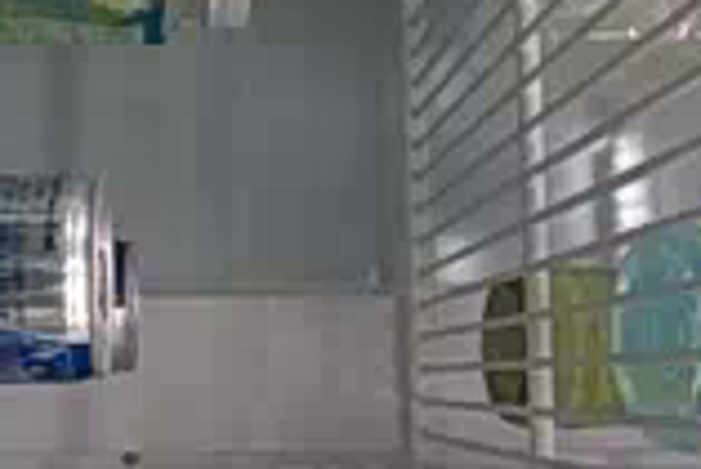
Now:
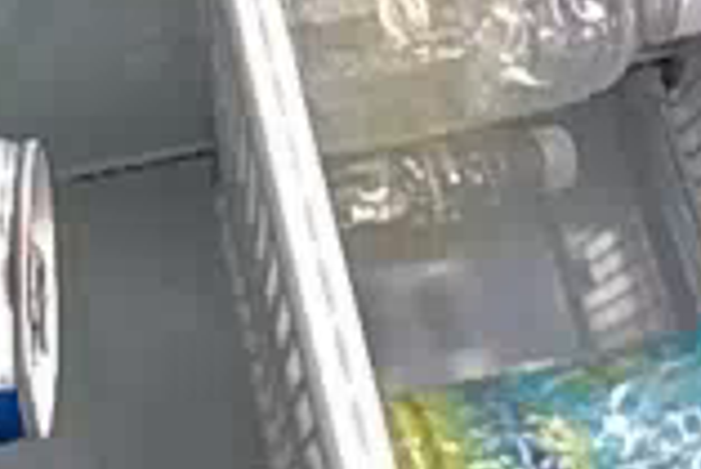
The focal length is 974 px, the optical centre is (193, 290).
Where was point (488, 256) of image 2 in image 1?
[670, 123]
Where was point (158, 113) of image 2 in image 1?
out of view
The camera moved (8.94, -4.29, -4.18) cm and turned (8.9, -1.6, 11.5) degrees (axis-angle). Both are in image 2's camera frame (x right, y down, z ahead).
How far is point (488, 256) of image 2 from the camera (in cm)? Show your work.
Same point in image 1: (670, 123)
Lens distortion: small
Corrected for the turn = (670, 123) rotated by (-8.9, 1.6, -11.5) degrees = (665, 180)
Parallax in x = 665 - 488 = 177 px
Pixels from centre = 665 - 193 = 472 px
Depth = (focal length * move right - pixels from centre * move ahead) / parallax = (974 * 8.94 - 472 * (-4.18)) / 177 = (8707.56 - (-1972.96)) / 177 = 10680.52 / 177 = 60.3 cm
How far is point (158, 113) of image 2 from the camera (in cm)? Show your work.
Same point in image 1: out of view, so can't triangulate
Estimated depth ~ 52.3 cm
